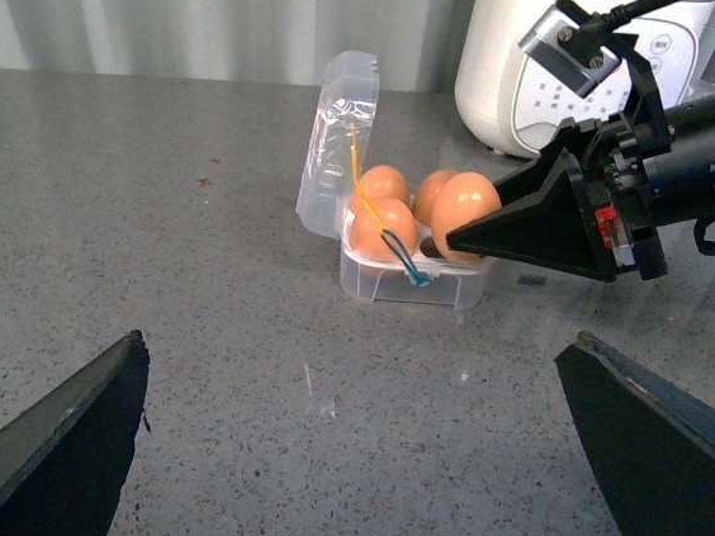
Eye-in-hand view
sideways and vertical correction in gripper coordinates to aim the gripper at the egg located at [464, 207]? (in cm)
Aligning the claw with the egg located at [464, 207] in the gripper frame takes 7.9 cm to the right and 5.5 cm down.

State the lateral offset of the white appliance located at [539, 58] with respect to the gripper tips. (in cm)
Should be 10.1 cm to the right.

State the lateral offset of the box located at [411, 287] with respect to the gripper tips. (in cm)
Should be 5.5 cm to the right.

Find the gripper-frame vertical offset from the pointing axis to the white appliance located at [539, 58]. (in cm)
The up/down move of the end effector in its own frame that lines it up with the white appliance located at [539, 58] is 2.6 cm up.

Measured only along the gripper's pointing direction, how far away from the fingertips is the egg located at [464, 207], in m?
0.178 m ahead.

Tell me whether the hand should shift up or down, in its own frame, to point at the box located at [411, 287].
In the tool frame, pointing straight at the box located at [411, 287] requires the gripper to move down.

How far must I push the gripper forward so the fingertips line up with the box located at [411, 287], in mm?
Approximately 181 mm.

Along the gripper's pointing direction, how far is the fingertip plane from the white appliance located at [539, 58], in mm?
The white appliance located at [539, 58] is 173 mm ahead.

